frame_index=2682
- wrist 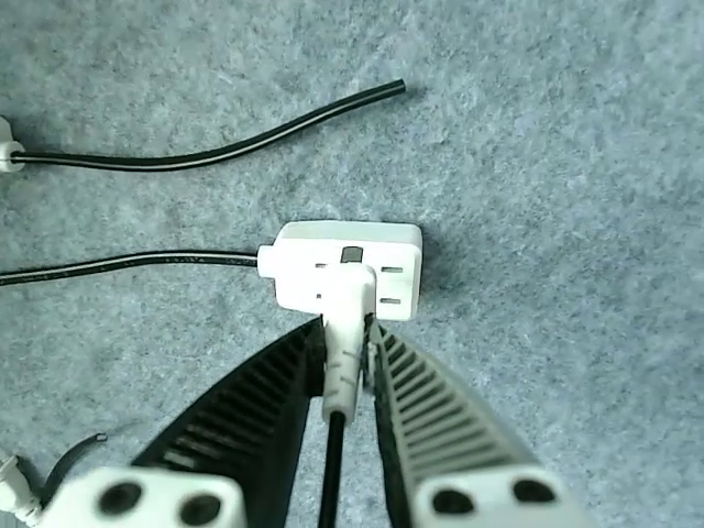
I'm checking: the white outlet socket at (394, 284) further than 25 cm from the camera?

No.

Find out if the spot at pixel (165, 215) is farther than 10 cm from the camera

Yes.

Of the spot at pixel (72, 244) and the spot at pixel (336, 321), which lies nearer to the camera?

spot at pixel (336, 321)

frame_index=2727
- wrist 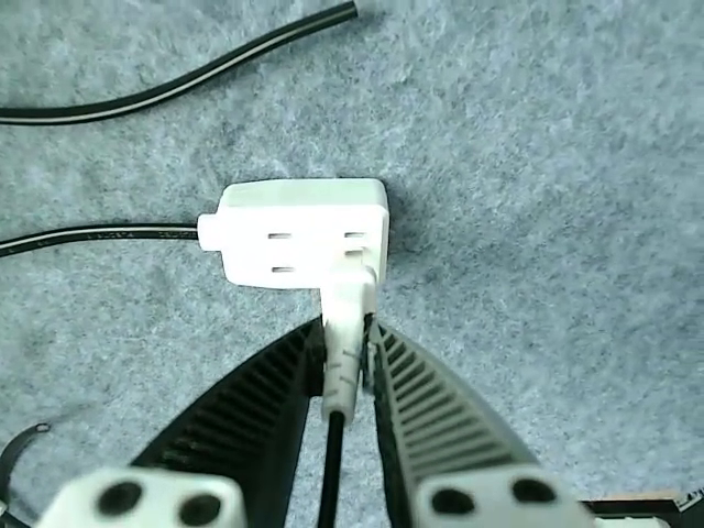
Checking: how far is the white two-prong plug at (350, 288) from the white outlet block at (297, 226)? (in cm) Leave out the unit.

2.4

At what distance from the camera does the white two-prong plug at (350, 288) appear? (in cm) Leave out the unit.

13.4

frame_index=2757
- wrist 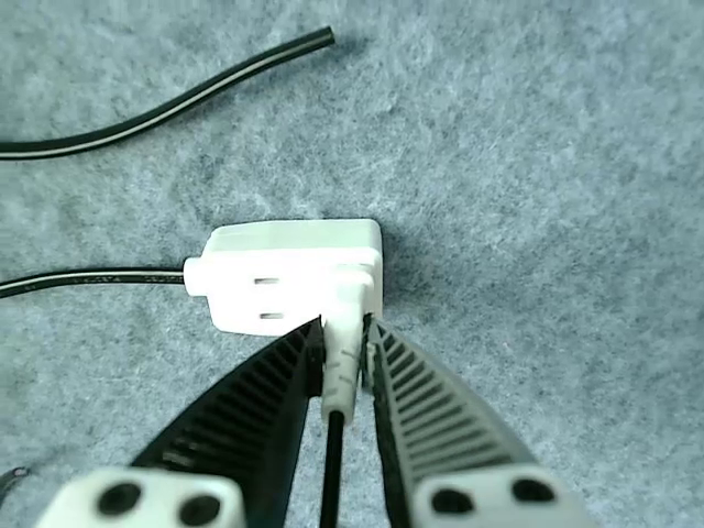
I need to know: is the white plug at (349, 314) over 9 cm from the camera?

Yes.

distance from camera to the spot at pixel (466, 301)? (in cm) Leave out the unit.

13.1

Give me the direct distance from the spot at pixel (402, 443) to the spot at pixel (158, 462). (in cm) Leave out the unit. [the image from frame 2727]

4.0

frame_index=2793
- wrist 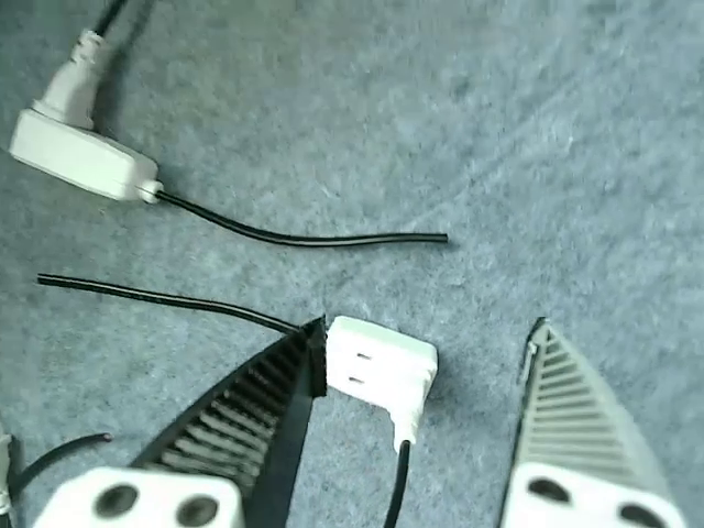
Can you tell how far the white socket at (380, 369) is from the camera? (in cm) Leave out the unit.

21.0

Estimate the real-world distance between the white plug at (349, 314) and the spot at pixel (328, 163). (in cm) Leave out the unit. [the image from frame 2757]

3.7

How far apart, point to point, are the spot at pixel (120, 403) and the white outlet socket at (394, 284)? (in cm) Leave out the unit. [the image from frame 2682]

13.9

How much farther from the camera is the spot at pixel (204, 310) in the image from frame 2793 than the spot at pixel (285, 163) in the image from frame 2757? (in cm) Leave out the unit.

12.7

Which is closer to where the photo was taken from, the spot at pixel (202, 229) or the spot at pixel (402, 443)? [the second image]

spot at pixel (402, 443)

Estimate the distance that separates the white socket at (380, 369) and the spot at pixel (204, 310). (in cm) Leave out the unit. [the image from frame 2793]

8.8

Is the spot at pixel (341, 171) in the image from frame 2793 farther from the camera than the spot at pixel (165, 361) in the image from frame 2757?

Yes.

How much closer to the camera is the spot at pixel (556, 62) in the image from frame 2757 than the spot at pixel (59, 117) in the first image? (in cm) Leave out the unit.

6.8

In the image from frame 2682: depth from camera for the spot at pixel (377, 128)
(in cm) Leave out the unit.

16.2

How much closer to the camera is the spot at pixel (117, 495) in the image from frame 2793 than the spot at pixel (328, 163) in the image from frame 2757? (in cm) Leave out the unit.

3.6

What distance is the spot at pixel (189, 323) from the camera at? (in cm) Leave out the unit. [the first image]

19.8

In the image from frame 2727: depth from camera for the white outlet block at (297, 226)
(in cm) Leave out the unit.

14.0

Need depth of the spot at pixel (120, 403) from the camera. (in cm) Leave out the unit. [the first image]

21.7

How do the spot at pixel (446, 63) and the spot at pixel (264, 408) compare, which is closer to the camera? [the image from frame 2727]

spot at pixel (264, 408)

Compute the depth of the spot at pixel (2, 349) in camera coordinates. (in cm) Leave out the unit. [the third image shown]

13.3

